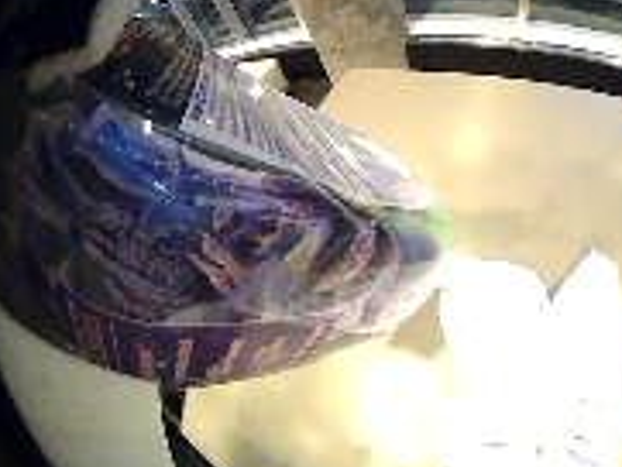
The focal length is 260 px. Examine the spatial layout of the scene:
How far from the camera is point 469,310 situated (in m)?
0.272

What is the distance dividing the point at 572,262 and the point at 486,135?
0.265m

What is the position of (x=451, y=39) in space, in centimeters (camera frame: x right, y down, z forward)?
(68.5, -110.0, 104.7)

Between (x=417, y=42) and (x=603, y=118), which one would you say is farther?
(x=417, y=42)

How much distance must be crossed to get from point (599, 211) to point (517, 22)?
157.5cm

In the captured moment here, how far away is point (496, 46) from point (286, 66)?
1.602 meters

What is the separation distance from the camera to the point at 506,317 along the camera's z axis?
241 mm

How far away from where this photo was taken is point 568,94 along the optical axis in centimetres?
28.2

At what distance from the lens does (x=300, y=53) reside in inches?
69.03

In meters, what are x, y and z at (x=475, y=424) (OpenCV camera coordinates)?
(0.147, 0.218, 0.209)

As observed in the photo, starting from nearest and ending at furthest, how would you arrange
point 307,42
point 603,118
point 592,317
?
point 592,317, point 603,118, point 307,42

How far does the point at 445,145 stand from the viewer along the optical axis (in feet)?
1.279

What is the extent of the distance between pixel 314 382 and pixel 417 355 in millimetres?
154

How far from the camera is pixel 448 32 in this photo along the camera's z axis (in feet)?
3.474

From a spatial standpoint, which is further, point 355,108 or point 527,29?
point 527,29

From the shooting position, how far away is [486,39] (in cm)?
92.6

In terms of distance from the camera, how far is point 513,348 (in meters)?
0.223

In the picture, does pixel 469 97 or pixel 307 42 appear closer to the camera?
pixel 469 97

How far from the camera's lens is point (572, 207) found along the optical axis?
0.240m

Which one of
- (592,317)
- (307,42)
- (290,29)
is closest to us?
(592,317)

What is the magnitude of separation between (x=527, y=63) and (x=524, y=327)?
5.071 feet

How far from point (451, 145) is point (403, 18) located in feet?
4.108

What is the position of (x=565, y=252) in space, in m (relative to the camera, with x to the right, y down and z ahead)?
(0.328, 0.041, 0.232)
